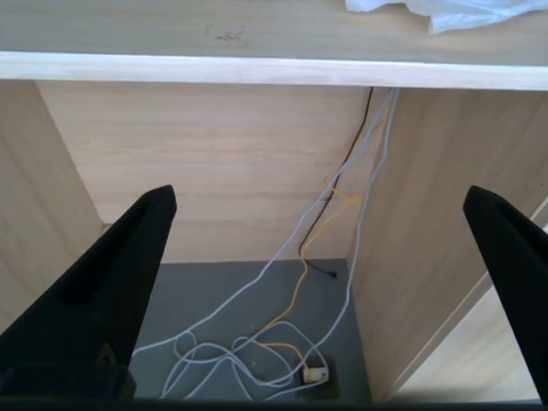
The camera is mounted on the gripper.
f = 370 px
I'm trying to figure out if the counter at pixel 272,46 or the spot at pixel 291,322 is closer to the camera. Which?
The counter at pixel 272,46 sits closer.
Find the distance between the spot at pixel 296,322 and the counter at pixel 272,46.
Around 955mm, point to point.
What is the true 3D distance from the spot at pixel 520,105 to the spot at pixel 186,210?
About 814mm apart.
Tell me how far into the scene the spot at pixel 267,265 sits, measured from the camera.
The depth is 1198mm.
